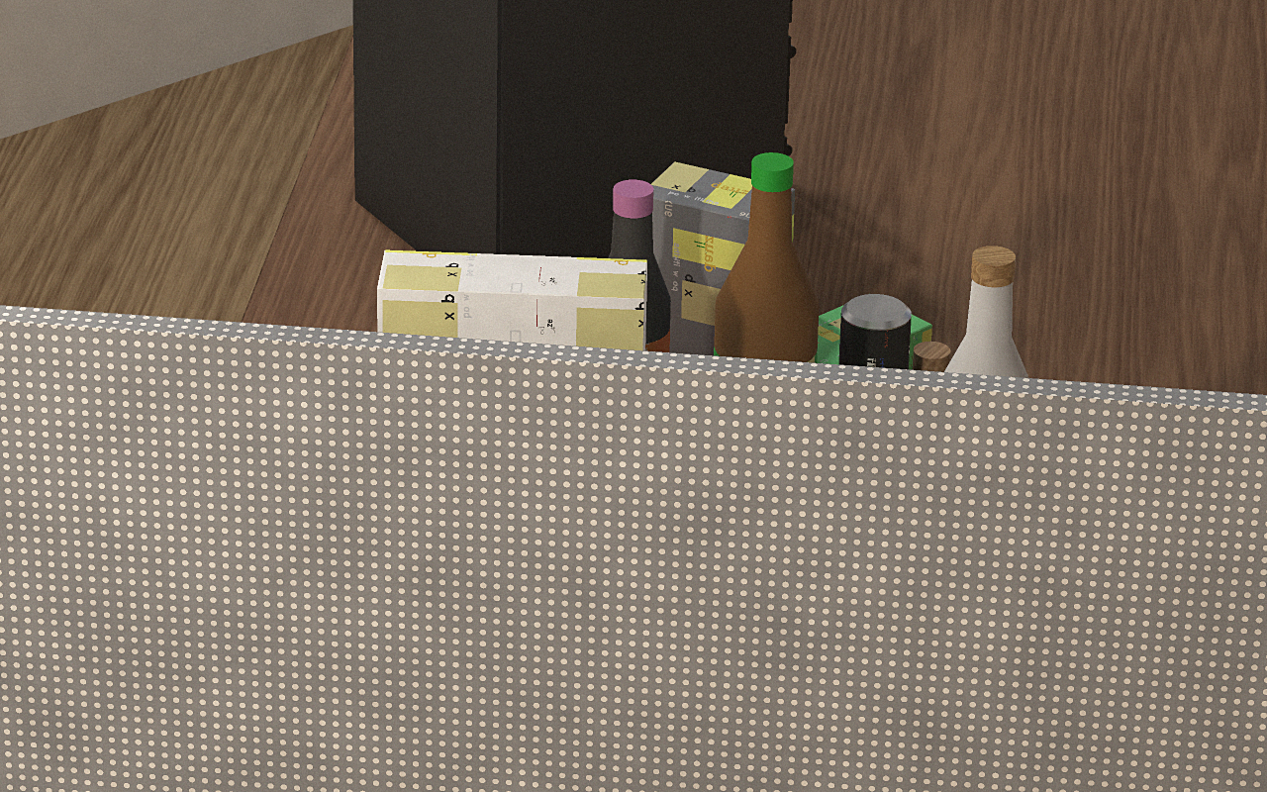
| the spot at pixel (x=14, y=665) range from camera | 10.0 ft |
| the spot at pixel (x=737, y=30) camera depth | 12.6 ft |
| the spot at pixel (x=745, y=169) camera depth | 12.9 ft |
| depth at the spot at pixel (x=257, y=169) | 19.3 ft |
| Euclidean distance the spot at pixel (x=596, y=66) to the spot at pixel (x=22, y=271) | 6.4 ft |
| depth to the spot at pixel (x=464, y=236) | 12.7 ft |
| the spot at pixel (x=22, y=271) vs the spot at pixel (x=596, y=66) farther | the spot at pixel (x=22, y=271) |
